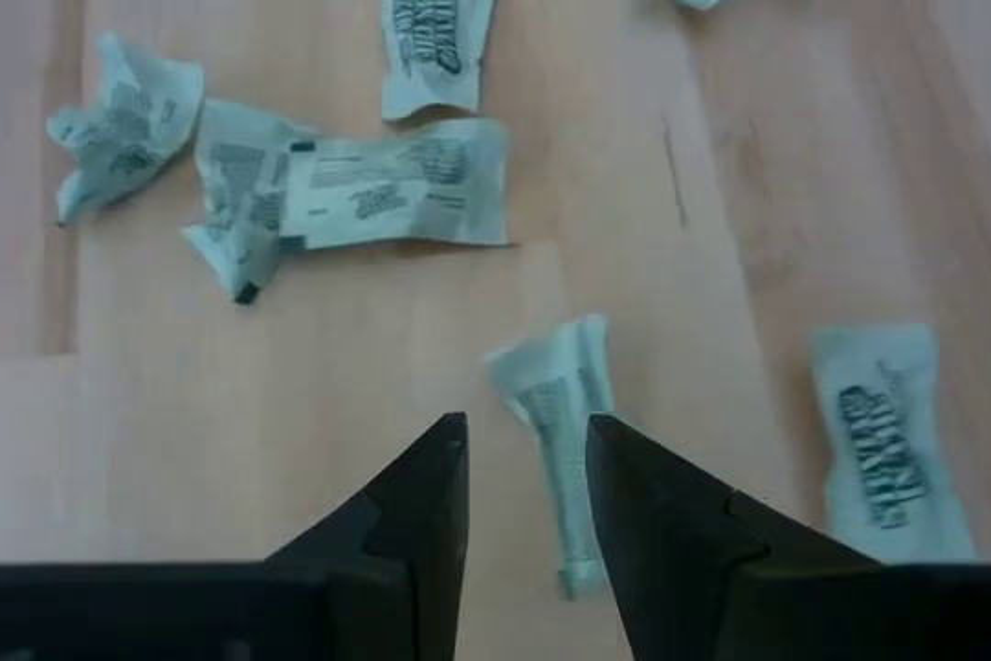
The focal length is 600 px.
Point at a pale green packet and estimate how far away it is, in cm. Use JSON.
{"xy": [122, 136], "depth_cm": 16.2}
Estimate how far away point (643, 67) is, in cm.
16.8
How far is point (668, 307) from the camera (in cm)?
15.2
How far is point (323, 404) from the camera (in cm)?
15.0
